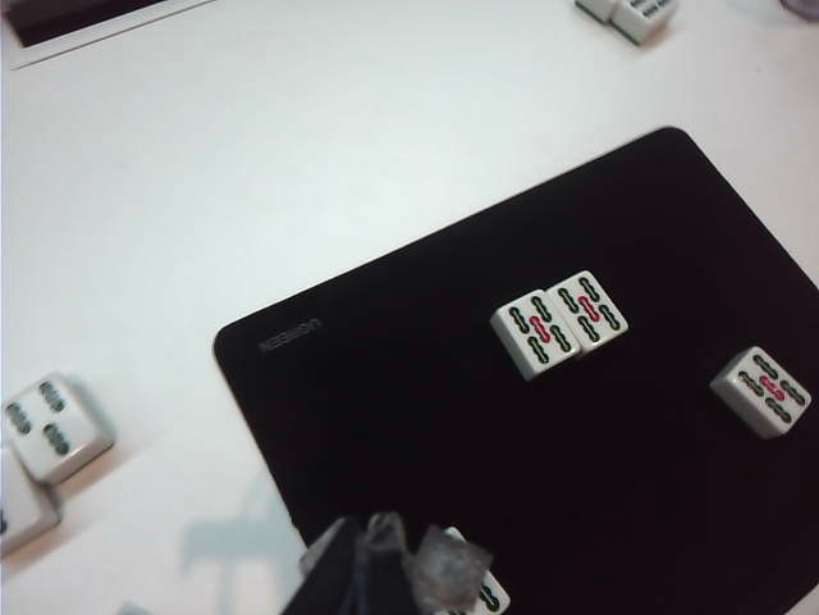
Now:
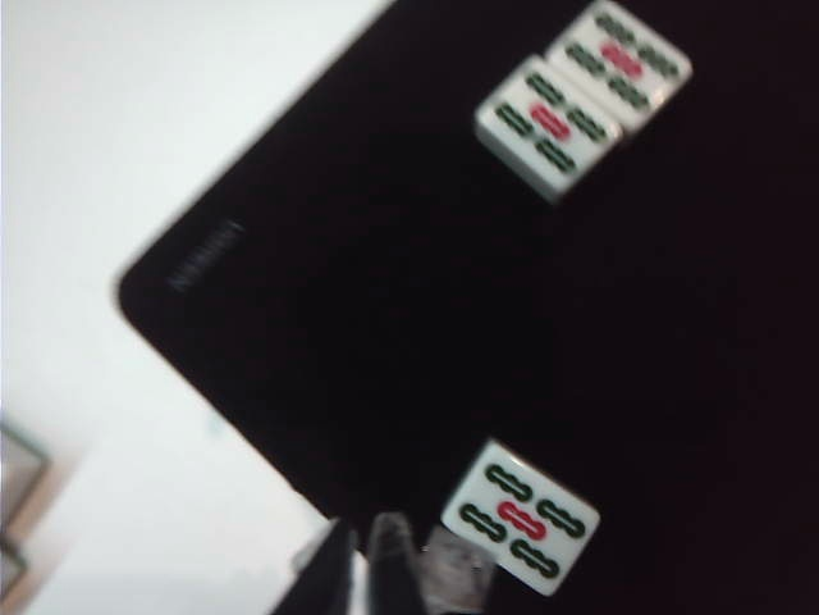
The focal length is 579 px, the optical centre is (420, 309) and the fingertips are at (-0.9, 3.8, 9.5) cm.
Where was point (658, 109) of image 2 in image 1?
[602, 343]
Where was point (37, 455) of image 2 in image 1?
[109, 435]
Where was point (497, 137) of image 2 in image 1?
[505, 326]
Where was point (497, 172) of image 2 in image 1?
[496, 348]
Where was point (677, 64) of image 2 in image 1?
[620, 321]
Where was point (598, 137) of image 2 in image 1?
[565, 347]
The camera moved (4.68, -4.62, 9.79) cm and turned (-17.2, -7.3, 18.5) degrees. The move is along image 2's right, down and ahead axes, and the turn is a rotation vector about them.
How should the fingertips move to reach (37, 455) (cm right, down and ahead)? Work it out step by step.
Match in image 1: (109, 435)
Lens distortion: small
Without the rotation = (109, 435) rotated by (17.2, 7.3, -18.5) degrees = (231, 332)
Disparity in x = 231 - 37 = 194 px
Pixels from centre = 231 - 420 = -189 px
Depth = (focal length * move right - pixels from centre * move ahead) / disparity = (579 * 4.68 - (-189) * 9.79) / 194 = (2709.72 - (-1850.31)) / 194 = 4560.03 / 194 = 23.5 cm
Right of the camera = (x - centre x) * depth / focal length = (37 - 420) * 23.5 / 579 = -15.5 cm
Down from the camera = (y - centre y) * depth / focal length = (455 - 309) * 23.5 / 579 = 5.9 cm
Offset = (right, down, depth) - fingertips = (-15.5, 5.9, 23.5) - (-0.9, 3.8, 9.5) = (-14.6, 2.1, 14.0) cm
Would closing now pinch that exact spot? no
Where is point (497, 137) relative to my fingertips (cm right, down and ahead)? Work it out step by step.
Match in image 1: (505, 326)
Lens distortion: small
Without the rotation = (505, 326) rotated by (17.2, 7.3, -18.5) degrees = (559, 106)
Disparity in x = 559 - 497 = 62 px
Pixels from centre = 559 - 420 = 139 px
Depth = (focal length * move right - pixels from centre * move ahead) / disparity = (579 * 4.68 - 139 * 9.79) / 62 = (2709.72 - 1360.81) / 62 = 1348.91 / 62 = 21.8 cm
Right of the camera = (x - centre x) * depth / focal length = (497 - 420) * 21.8 / 579 = 2.9 cm
Down from the camera = (y - centre y) * depth / focal length = (137 - 309) * 21.8 / 579 = -6.5 cm
Offset = (right, down, depth) - fingertips = (2.9, -6.5, 21.8) - (-0.9, 3.8, 9.5) = (3.8, -10.3, 12.3) cm
Would closing now pinch that exact spot? no
